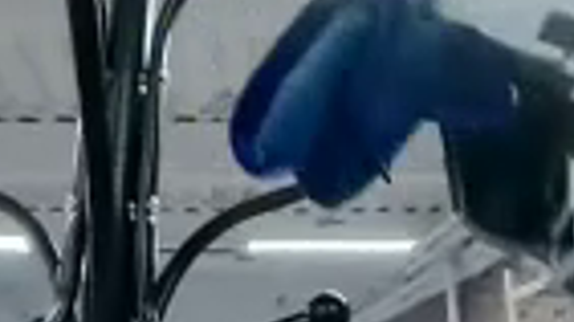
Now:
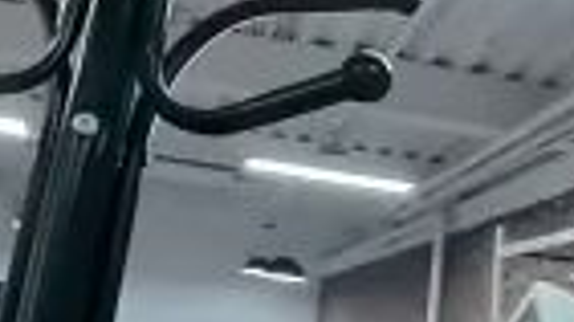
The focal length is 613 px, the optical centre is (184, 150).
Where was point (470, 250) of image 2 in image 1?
[482, 293]
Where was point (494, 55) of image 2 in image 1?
hidden
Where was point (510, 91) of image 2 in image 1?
hidden
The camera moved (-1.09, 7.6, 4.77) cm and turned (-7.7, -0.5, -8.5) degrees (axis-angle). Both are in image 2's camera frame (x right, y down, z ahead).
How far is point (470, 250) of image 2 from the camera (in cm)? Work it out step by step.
In image 1: (482, 293)
Lens distortion: too large to triangulate
Depth ≈ 450.3 cm
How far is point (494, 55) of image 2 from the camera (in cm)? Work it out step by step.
In image 1: hidden, so can't triangulate
Depth ≈ 328.6 cm
